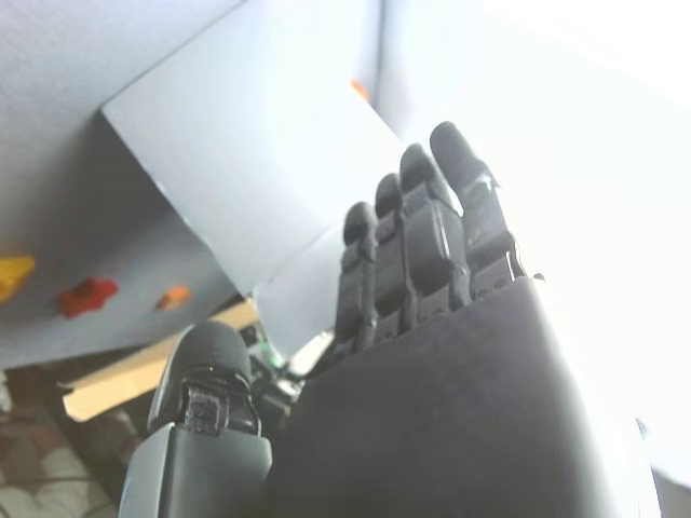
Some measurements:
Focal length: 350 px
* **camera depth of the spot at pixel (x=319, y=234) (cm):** 22.6
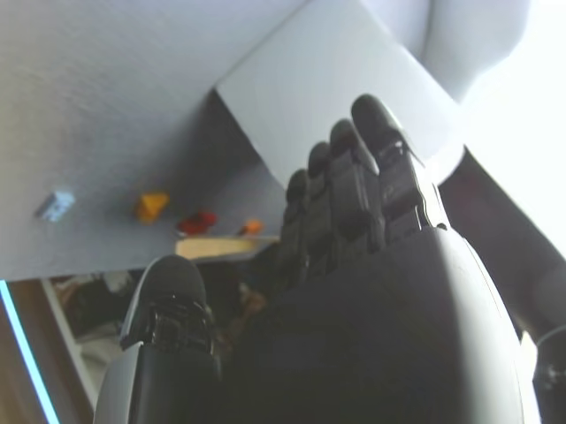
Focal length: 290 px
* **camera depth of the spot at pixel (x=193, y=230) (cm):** 48.0
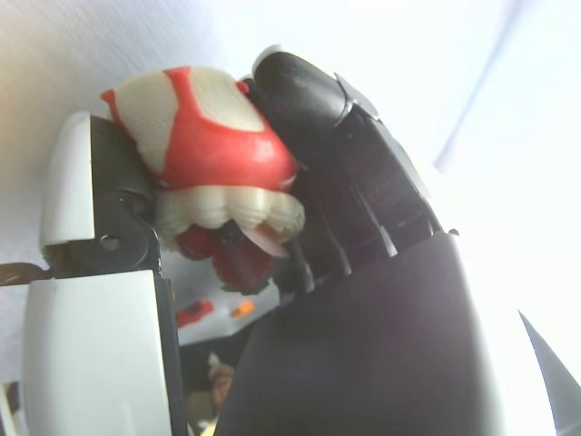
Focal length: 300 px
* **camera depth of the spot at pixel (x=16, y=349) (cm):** 26.6
